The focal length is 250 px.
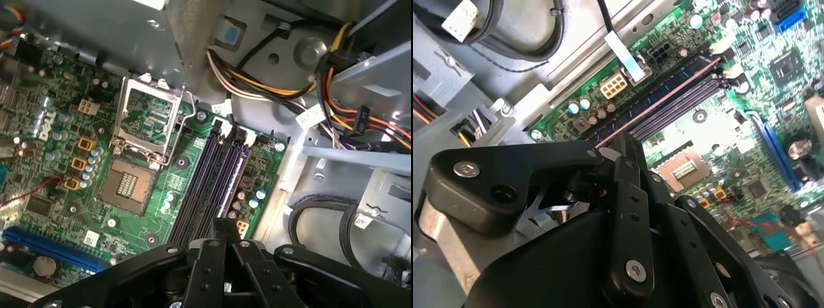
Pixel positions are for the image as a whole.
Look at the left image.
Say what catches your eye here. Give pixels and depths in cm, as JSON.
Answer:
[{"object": "green motherboard", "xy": [64, 142], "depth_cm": 21.9}]

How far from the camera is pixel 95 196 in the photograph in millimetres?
222

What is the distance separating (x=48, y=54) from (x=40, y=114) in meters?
0.05

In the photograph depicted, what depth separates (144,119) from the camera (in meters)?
0.22

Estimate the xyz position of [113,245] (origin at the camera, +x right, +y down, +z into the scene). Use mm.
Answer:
(-83, 80, 225)

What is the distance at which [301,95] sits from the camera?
0.21m

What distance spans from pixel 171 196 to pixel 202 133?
0.194 feet

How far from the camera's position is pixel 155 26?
89mm

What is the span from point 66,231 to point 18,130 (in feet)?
0.32

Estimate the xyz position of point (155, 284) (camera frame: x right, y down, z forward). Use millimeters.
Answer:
(-20, 51, 100)

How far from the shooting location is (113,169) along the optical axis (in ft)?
0.71

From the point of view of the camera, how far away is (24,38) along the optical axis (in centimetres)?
19.0

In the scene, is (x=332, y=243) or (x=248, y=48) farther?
(x=332, y=243)

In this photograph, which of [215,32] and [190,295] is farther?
[215,32]

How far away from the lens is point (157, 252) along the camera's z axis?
0.350 feet

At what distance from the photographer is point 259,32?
22.0 centimetres

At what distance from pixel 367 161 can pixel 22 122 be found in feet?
0.85
